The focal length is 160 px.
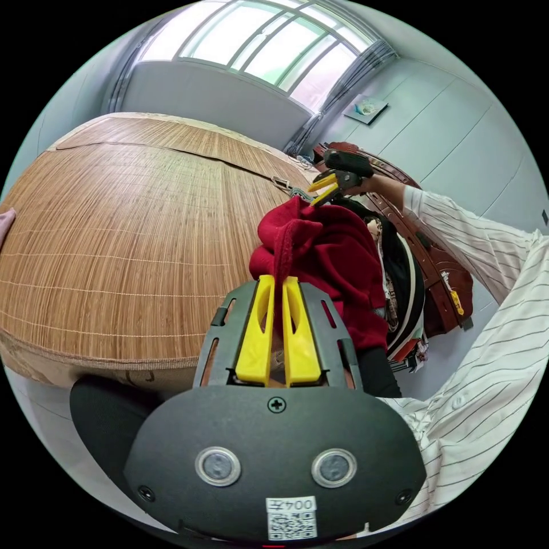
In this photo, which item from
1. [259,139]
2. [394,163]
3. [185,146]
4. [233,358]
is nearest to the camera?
[233,358]

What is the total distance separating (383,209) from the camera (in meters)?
1.145

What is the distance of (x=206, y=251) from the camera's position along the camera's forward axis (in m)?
0.346

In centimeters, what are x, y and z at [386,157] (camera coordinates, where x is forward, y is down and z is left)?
(121.3, -133.5, -121.8)

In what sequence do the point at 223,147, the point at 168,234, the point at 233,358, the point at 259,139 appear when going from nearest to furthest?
the point at 233,358, the point at 168,234, the point at 223,147, the point at 259,139

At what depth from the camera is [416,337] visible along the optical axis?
69.6cm

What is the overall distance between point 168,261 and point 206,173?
0.452 m

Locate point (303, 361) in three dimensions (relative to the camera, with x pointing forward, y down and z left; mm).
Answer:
(67, 38, -12)

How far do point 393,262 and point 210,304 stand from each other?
73.9 cm

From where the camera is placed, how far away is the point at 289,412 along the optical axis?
0.143 ft

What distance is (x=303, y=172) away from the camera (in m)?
1.415

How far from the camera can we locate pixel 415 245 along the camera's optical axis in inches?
37.19

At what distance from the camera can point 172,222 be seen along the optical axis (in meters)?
0.332

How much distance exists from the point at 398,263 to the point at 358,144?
75.34 inches

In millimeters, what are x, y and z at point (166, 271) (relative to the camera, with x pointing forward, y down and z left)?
(270, -13, 215)

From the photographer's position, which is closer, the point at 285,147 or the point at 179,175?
the point at 179,175

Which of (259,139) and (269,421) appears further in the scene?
(259,139)

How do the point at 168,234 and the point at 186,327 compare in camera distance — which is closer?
the point at 186,327

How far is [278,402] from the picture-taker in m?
0.048

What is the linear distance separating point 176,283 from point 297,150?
9.050 ft

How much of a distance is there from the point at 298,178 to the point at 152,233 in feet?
3.801

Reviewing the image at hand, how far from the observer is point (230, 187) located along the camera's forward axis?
54.7 cm

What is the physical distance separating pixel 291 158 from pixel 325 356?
6.647ft
